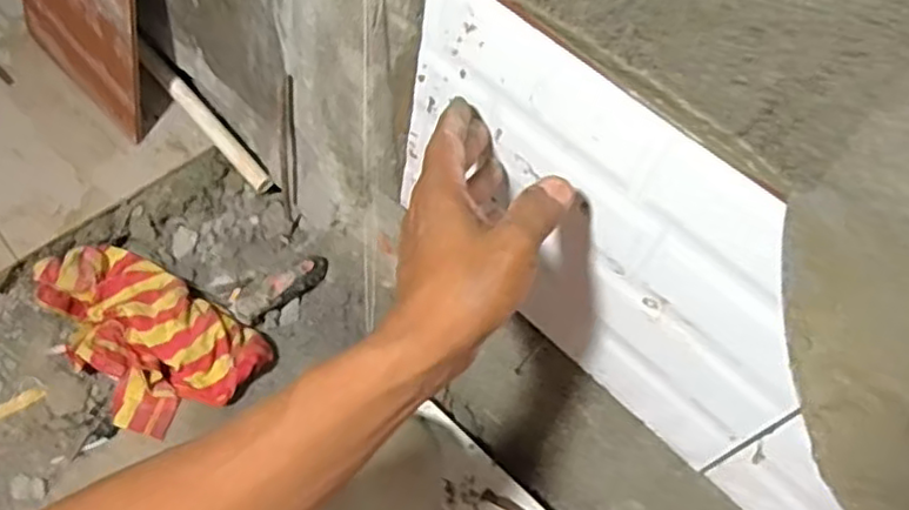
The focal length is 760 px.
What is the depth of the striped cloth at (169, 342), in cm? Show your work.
Endpoints: (45, 261), (165, 437)
Physical size ≈ 22.4 cm
Size in pixels = √((165 - 45)² + (437 - 261)²) = 213 px
Distance from the camera = focal length × physical size / size in pixels = 760 × 22.4 / 213 = 79.9 cm
